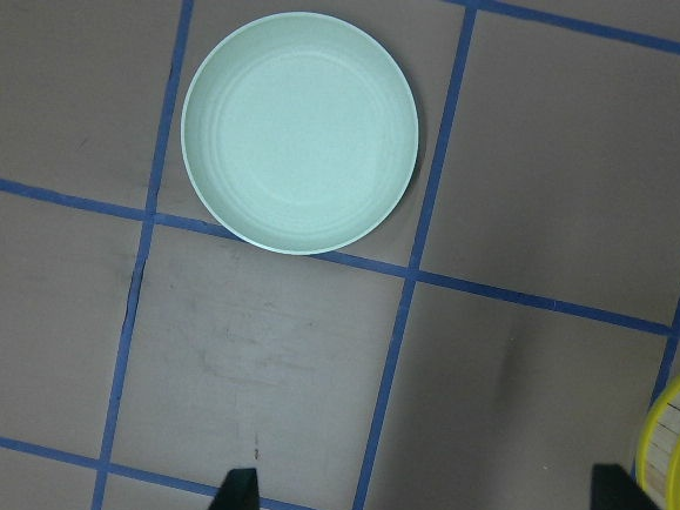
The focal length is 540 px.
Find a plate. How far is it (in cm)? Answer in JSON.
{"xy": [300, 129], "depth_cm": 47.9}
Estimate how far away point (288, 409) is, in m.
0.504
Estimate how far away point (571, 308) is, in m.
0.489
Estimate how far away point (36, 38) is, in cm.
48.1
